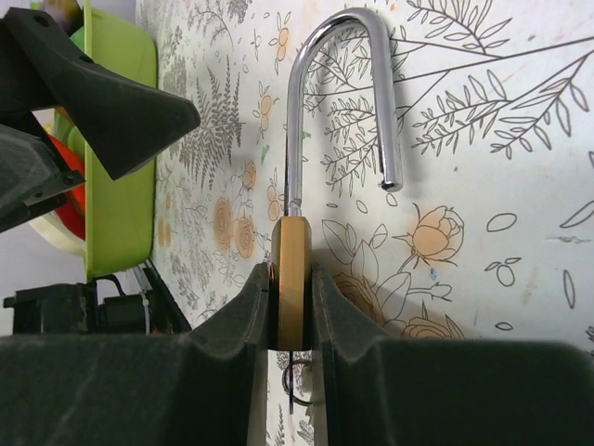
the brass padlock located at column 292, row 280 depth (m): 0.119
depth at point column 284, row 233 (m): 0.125
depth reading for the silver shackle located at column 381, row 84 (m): 0.120
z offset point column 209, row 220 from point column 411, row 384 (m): 0.256
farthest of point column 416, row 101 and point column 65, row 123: point column 65, row 123
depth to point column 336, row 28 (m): 0.146
